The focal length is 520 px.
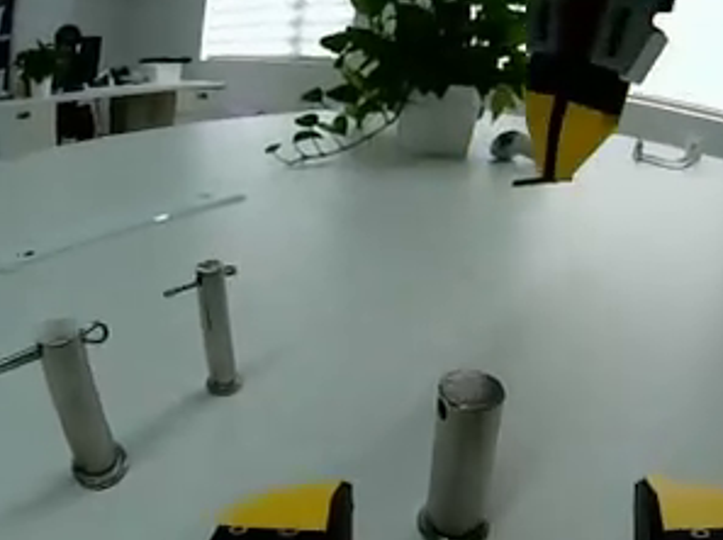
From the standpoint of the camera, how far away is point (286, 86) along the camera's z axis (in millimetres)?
3322

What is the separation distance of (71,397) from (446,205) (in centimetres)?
46.7

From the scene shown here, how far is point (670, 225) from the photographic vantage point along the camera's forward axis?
22.12 inches

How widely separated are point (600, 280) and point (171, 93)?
3129 mm

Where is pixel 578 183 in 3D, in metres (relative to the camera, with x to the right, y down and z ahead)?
(0.339, -0.139, 0.753)

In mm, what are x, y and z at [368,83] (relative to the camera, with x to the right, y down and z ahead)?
(3, -294, 783)

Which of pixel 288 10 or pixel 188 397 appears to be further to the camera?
pixel 288 10

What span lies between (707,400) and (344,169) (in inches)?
22.72

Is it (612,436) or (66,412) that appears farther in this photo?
(612,436)

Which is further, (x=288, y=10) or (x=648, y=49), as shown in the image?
(x=288, y=10)

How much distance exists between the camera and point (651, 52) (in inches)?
7.71

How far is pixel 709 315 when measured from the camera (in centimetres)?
32.3

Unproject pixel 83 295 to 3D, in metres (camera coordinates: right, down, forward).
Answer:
(-0.199, 0.018, 0.326)

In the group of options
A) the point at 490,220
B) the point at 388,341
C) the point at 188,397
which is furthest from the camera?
the point at 490,220

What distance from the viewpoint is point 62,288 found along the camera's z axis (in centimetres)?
33.4

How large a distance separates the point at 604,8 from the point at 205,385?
26.9 cm

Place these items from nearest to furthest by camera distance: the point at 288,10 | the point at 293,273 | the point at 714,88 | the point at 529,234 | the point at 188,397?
the point at 188,397 → the point at 293,273 → the point at 529,234 → the point at 714,88 → the point at 288,10

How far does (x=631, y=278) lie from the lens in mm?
391

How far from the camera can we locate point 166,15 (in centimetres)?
408.5

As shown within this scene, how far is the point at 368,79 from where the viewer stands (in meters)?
0.792

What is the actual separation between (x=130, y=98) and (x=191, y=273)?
136.81 inches

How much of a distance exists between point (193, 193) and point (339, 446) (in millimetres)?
439

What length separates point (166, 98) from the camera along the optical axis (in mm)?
2989
